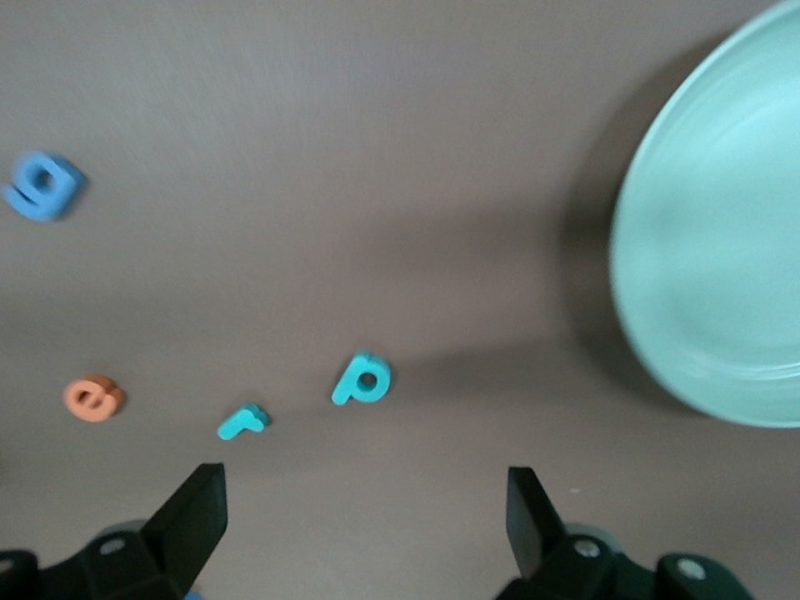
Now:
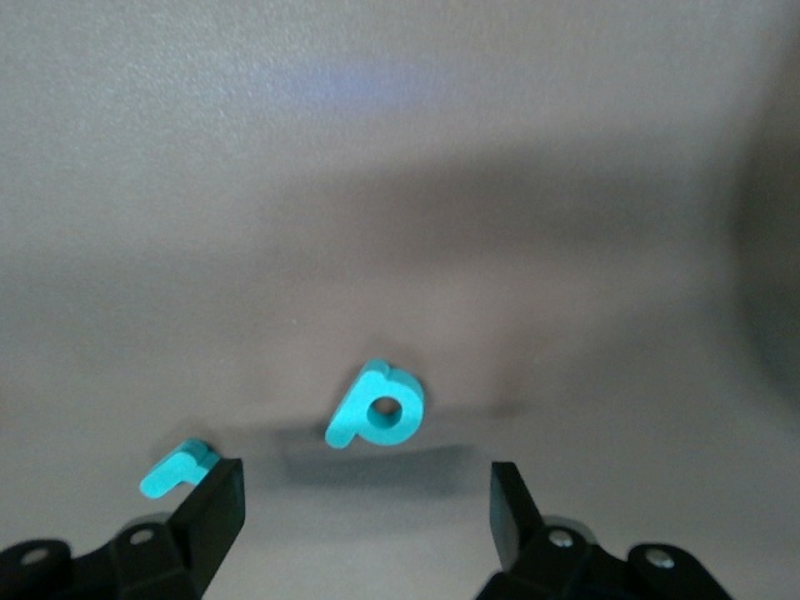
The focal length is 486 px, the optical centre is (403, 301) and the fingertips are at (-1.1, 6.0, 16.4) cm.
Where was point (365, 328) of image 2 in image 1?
[355, 331]
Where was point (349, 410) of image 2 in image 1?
[346, 381]
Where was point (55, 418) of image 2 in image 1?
[164, 390]
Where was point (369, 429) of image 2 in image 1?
[358, 392]
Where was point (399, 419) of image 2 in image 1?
[375, 385]
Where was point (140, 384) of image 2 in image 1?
[219, 368]
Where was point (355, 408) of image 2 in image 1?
[349, 380]
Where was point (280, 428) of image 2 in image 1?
[305, 393]
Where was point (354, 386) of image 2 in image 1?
[348, 367]
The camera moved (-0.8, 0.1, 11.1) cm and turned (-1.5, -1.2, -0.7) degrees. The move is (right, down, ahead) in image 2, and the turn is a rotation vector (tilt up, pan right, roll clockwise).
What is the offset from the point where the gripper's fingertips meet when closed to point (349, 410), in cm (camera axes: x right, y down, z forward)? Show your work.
Match in image 1: (346, 381)
Lens distortion: small
With the camera's turn undone = (346, 381) rotated by (1.5, 1.2, 0.7) degrees = (356, 367)
Disparity in y = 367 - 410 = -43 px
Pixels from centre = 367 - 301 = 66 px
Depth = (focal length * move down - pixels from centre * move ahead) / disparity = (486 * 0.1 - 66 * 11.1) / (-43) = (48.6 - 732.6) / (-43) = -684 / (-43) = 15.9 cm
Right of the camera = (x - centre x) * depth / focal length = (349 - 403) * 15.9 / 486 = -1.8 cm
Down from the camera = (y - centre y) * depth / focal length = (410 - 301) * 15.9 / 486 = 3.6 cm
Offset = (right, down, depth) - fingertips = (-1.8, 3.6, 15.9) - (-1.1, 6.0, 16.4) = (-0.7, -2.4, -0.5) cm
Is that point where the fingertips would close? no
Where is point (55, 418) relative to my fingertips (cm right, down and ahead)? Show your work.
Match in image 1: (164, 390)
Lens distortion: small
With the camera's turn undone = (164, 390) rotated by (1.5, 1.2, 0.7) degrees = (177, 373)
Disparity in x = 177 - 55 = 122 px
Pixels from centre = 177 - 403 = -226 px
Depth = (focal length * move right - pixels from centre * move ahead) / disparity = (486 * (-0.8) - (-226) * 11.1) / 122 = (-388.8 - (-2508.6)) / 122 = 2119.8 / 122 = 17.4 cm
Right of the camera = (x - centre x) * depth / focal length = (55 - 403) * 17.4 / 486 = -12.5 cm
Down from the camera = (y - centre y) * depth / focal length = (418 - 301) * 17.4 / 486 = 4.2 cm
Offset = (right, down, depth) - fingertips = (-12.5, 4.2, 17.4) - (-1.1, 6.0, 16.4) = (-11.4, -1.8, 1.0) cm
Is that point where the fingertips would close? no
